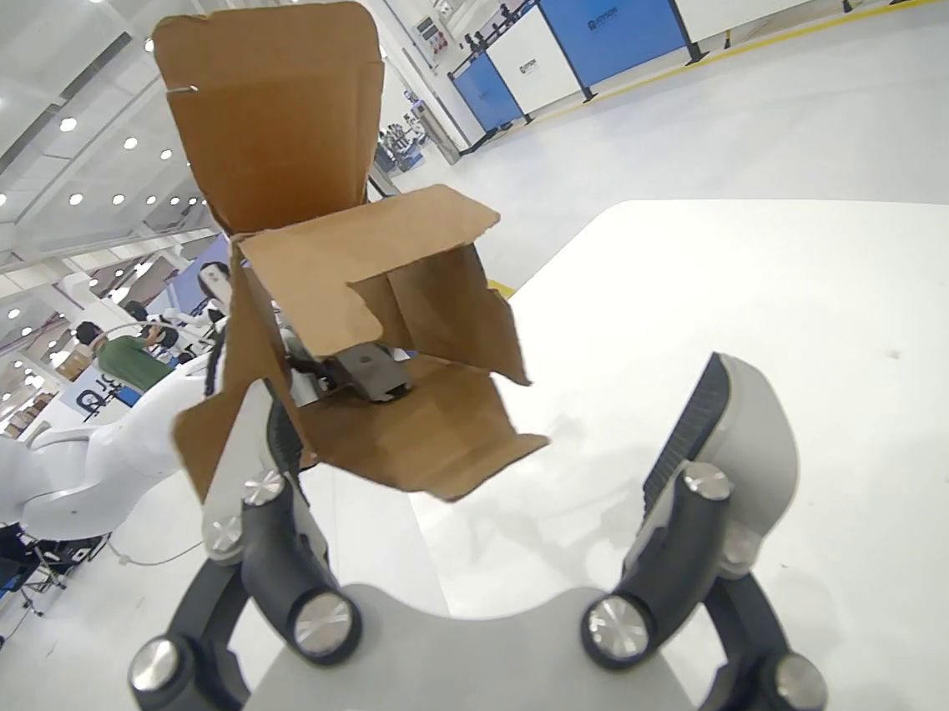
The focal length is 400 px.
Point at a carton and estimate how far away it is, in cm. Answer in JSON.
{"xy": [274, 97], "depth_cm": 12.7}
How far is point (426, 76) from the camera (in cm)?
530.9
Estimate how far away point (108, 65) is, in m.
3.877
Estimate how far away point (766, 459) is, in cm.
7.8
